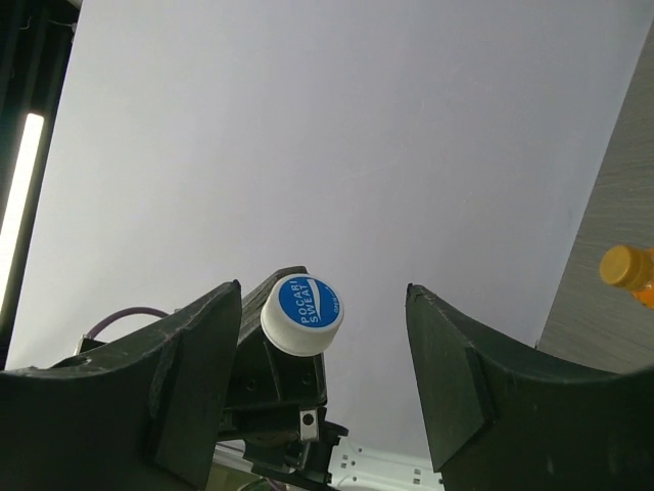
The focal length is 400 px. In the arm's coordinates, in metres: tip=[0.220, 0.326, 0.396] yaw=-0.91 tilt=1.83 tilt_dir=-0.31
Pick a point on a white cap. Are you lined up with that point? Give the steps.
White cap: at (302, 307)
Spot straight below the gripper: (320, 293)
Error right in the image ≈ -0.007 m
Error up in the image ≈ -0.002 m
Image right, in the arm's axes = (cos(yaw), sin(yaw)) = (cos(-0.91), sin(-0.91)) = (0.614, -0.790)
Image up, in the arm's axes = (-sin(yaw), cos(yaw)) = (0.790, 0.614)
Move = error right × image right + error up × image up = -0.007 × (0.614, -0.790) + (-0.002) × (0.790, 0.614) = (-0.006, 0.004) m
Target = tip + move = (0.220, 0.326) + (-0.006, 0.004) = (0.214, 0.330) m
Length of the move = √((-0.006)² + 0.004²) = 0.007 m
Lined up (within 0.02 m)? 0.007 < 0.02, so yes
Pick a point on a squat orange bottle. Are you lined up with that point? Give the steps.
Squat orange bottle: at (625, 266)
Spot straight below the gripper: (320, 293)
Error right in the image ≈ 0.109 m
Error up in the image ≈ 0.208 m
Image right, in the arm's axes = (cos(yaw), sin(yaw)) = (cos(-0.91), sin(-0.91)) = (0.614, -0.790)
Image up, in the arm's axes = (-sin(yaw), cos(yaw)) = (0.790, 0.614)
Move = error right × image right + error up × image up = 0.109 × (0.614, -0.790) + 0.208 × (0.790, 0.614) = (0.231, 0.042) m
Target = tip + move = (0.220, 0.326) + (0.231, 0.042) = (0.451, 0.368) m
Length of the move = √(0.231² + 0.042²) = 0.235 m
Lined up (within 0.02 m)? 0.235 ≥ 0.02, so no
